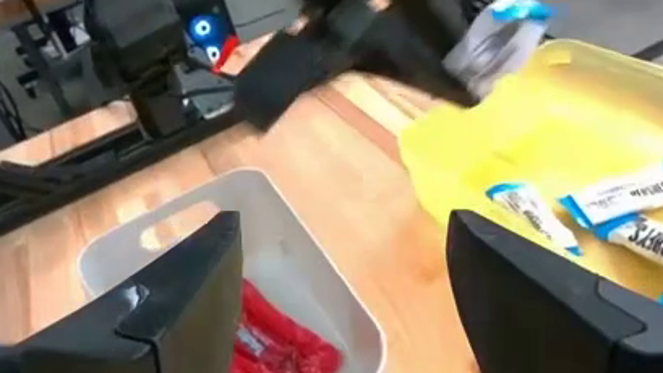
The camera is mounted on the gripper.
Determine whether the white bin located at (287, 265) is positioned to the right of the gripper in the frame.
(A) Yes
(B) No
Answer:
B
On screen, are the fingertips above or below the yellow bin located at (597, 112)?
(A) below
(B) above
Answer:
A
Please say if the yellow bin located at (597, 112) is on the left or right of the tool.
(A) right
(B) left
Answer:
A
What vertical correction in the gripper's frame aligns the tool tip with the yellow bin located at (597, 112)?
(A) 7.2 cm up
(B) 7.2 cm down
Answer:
B
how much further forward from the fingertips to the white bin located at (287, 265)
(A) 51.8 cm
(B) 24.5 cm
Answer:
B
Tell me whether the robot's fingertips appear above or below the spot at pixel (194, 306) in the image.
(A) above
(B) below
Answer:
A
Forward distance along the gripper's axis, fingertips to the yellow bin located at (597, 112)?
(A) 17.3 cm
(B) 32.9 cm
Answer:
B
